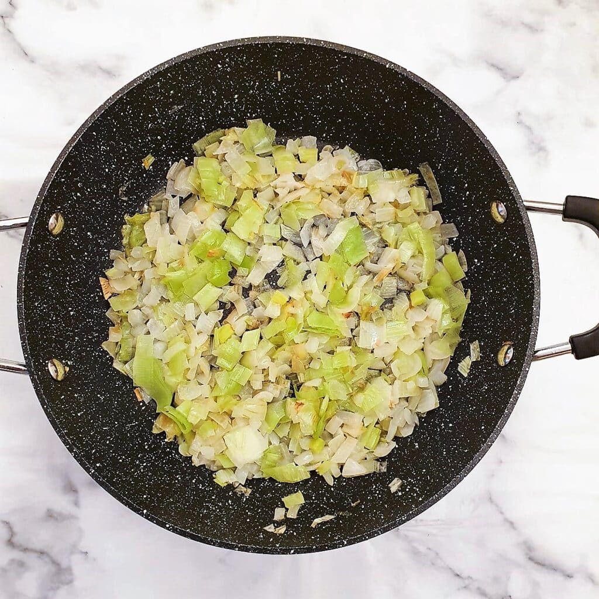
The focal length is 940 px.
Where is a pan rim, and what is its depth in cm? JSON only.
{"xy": [38, 367], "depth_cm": 50.7}
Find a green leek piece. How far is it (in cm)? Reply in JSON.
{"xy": [150, 372], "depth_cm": 53.6}
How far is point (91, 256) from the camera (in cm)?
55.7
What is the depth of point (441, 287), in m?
0.549
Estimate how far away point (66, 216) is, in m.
0.530
